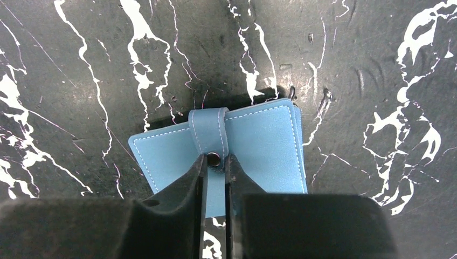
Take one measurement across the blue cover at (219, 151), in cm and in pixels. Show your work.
Real size: about 10.5 cm
Endpoints: (137, 159), (301, 145)
Size in the image = sqrt((301 - 137)^2 + (159 - 145)^2) = 165 px
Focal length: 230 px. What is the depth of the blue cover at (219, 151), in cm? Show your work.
Depth = focal length * real size / size in the image = 230 * 10.5 / 165 = 14.6 cm
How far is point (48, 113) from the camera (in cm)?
15.2
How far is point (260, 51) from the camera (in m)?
0.130
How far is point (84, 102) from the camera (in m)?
0.147
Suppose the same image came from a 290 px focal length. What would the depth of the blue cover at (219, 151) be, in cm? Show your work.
Depth = focal length * real size / size in the image = 290 * 10.5 / 165 = 18.5 cm
